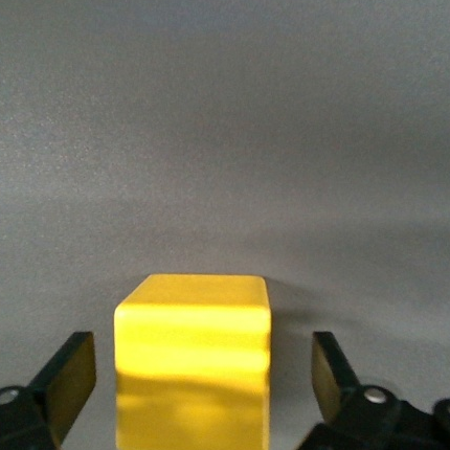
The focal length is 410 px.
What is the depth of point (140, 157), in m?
0.17
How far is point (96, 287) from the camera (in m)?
0.18
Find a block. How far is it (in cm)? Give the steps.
Pixel: (194, 366)
Edge pixels: (114, 364), (270, 364)
Size in the image = 270 − 114 = 156 px
Physical size ≈ 4.9 cm
Distance from the camera = focal length × physical size ÷ size in the image = 410 × 4.9 ÷ 156 = 12.9 cm
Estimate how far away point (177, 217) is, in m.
0.17
